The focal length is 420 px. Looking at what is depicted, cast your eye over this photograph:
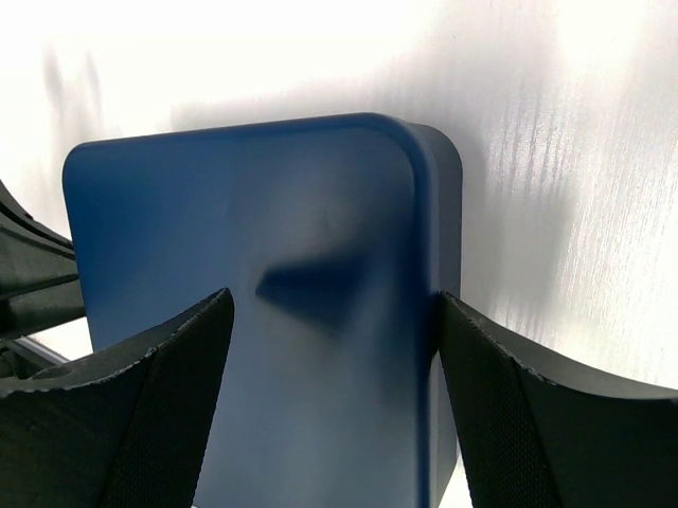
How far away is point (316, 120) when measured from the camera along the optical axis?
0.138 metres

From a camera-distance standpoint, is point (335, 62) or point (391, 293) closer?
point (391, 293)

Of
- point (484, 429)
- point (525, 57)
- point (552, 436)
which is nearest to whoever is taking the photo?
point (552, 436)

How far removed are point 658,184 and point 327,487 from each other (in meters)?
0.166

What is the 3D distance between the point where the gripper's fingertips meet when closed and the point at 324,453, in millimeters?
61

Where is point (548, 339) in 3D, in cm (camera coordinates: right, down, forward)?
(8.7, 3.6, 17.2)

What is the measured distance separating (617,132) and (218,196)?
0.484ft

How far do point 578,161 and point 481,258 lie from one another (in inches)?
2.08

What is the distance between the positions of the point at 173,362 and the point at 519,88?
0.503 feet

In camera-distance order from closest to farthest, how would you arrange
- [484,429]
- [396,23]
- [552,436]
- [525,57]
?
1. [552,436]
2. [484,429]
3. [525,57]
4. [396,23]

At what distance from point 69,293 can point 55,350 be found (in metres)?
0.209

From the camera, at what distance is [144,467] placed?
83 millimetres

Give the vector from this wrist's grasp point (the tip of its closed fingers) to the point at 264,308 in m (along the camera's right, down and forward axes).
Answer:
(-0.027, 0.003, 0.010)

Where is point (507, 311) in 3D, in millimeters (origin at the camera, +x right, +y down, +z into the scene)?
(72, 25, 178)

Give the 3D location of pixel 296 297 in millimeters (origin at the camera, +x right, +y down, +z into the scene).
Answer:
(-16, 16, 152)

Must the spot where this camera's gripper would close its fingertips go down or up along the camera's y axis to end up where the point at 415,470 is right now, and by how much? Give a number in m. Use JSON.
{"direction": "down", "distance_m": 0.058}

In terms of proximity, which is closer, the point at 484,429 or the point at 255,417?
the point at 484,429

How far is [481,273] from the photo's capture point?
180 millimetres

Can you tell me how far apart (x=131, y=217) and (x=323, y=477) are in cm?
13.8

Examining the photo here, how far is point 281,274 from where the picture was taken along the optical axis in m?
0.153

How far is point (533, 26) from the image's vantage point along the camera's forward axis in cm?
15.2

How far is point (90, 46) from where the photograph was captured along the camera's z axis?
28.0cm

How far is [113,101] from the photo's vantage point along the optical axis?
279 millimetres

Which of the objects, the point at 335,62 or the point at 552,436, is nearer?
the point at 552,436

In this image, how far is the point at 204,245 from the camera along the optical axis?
6.60 inches

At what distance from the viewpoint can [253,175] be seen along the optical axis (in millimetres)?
150

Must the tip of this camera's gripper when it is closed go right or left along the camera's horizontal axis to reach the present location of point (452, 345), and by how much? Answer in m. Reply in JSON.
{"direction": "right", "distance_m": 0.037}
